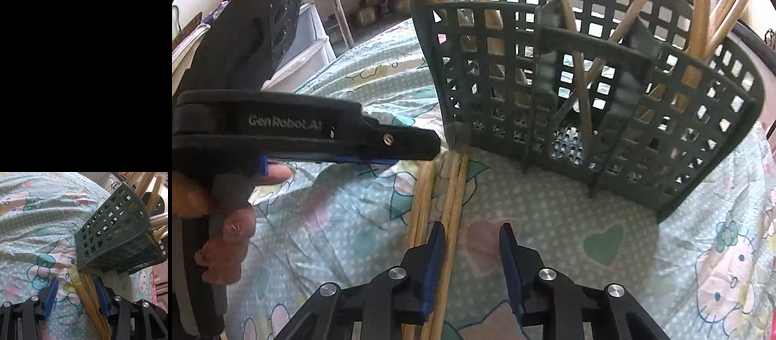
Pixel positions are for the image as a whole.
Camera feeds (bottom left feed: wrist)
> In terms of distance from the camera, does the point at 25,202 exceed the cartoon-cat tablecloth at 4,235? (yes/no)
yes
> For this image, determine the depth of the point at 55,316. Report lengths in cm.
9.4 cm
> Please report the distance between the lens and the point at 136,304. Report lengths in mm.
73 mm
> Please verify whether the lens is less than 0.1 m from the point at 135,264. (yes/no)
no
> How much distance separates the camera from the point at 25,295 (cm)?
8.4 cm
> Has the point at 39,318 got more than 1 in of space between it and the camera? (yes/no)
yes
